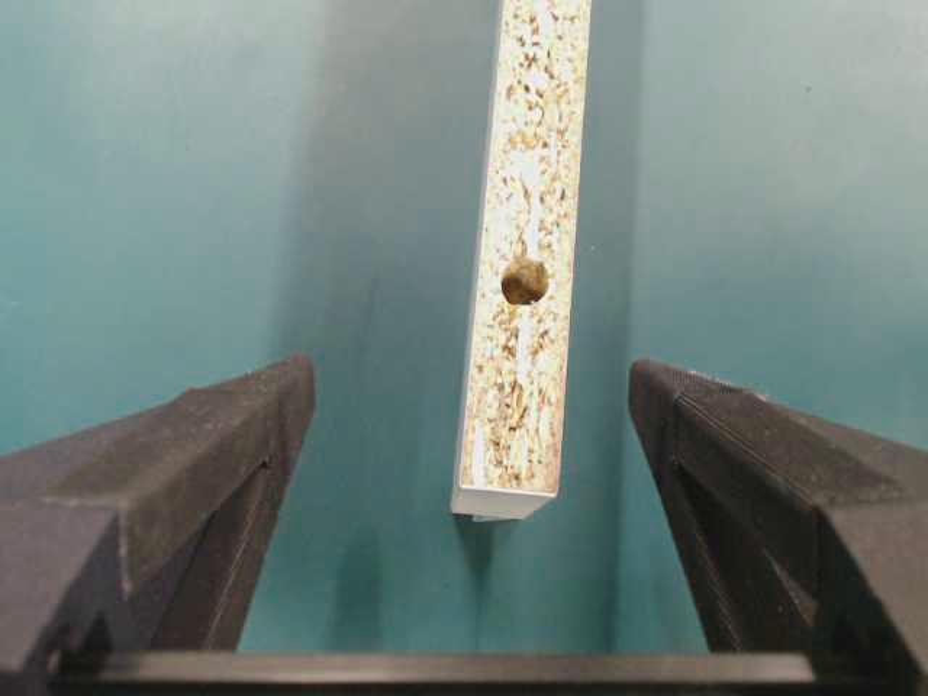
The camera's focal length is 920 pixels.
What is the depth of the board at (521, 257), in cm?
14.5
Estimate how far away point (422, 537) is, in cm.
18.6
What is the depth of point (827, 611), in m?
0.084
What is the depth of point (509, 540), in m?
0.187
